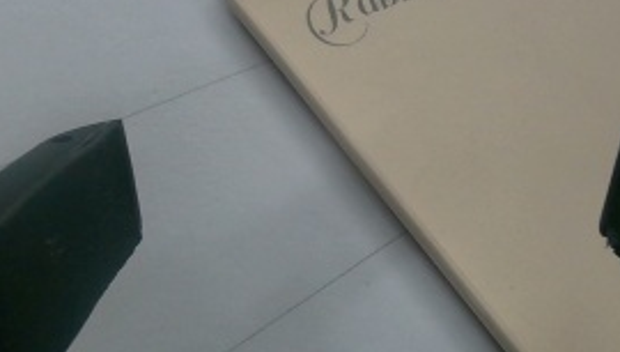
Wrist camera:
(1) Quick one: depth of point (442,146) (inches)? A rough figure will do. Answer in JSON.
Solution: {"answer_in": 8}
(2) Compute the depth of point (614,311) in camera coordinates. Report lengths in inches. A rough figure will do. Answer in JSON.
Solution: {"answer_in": 7}
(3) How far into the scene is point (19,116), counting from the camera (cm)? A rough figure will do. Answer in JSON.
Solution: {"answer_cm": 18}
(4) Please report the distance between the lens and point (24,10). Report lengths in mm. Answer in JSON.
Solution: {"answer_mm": 203}
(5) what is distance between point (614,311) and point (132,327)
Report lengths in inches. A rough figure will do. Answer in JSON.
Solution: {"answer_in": 7}
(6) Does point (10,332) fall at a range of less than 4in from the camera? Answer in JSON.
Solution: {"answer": true}
